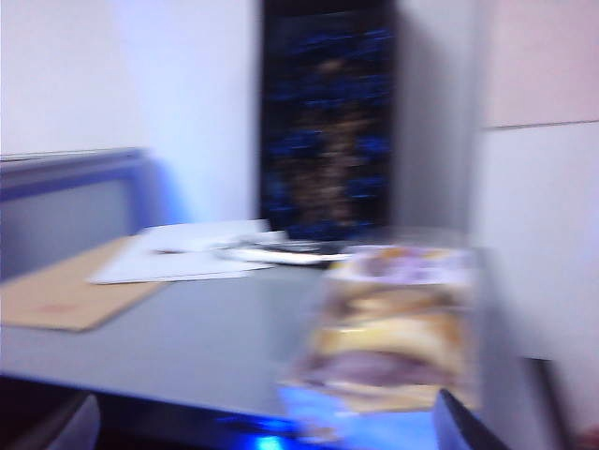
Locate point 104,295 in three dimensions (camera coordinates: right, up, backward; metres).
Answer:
(-0.165, -0.059, -0.352)

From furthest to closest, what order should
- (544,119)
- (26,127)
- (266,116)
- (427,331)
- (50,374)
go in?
(26,127) → (266,116) → (544,119) → (50,374) → (427,331)

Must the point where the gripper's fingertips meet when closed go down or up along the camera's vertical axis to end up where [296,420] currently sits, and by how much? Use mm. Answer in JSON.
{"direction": "down", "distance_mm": 50}

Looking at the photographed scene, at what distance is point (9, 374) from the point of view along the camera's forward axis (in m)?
0.246

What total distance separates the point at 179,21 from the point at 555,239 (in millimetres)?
735

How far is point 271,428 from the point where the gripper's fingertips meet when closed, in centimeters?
11.9

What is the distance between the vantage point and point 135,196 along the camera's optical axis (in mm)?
839

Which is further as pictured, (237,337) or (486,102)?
(486,102)

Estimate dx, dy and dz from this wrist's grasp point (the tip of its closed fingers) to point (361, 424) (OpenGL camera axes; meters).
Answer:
(0.031, -0.041, -0.071)

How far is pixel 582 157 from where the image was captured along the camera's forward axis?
0.497 meters

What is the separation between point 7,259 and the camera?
592mm

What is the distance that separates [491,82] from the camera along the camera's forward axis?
0.506m

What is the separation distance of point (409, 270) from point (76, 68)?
3.104ft

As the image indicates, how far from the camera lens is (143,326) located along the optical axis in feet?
0.974

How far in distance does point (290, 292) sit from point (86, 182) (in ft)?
1.732

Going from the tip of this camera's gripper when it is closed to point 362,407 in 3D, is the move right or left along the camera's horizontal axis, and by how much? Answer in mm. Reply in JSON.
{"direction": "right", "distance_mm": 31}

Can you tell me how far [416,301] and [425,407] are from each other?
4.6cm

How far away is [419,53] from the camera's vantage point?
2.286 ft

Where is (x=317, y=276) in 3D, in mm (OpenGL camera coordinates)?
(11, -46, -375)

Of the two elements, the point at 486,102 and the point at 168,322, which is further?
the point at 486,102

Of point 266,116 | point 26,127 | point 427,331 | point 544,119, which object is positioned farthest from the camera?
point 26,127

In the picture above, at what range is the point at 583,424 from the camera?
0.565 m

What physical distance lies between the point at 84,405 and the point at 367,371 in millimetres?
107

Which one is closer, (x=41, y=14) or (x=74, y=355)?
(x=74, y=355)

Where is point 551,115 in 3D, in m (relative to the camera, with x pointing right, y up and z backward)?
(0.286, 0.125, -0.496)

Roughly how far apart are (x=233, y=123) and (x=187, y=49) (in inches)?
6.44

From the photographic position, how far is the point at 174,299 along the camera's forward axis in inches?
13.44
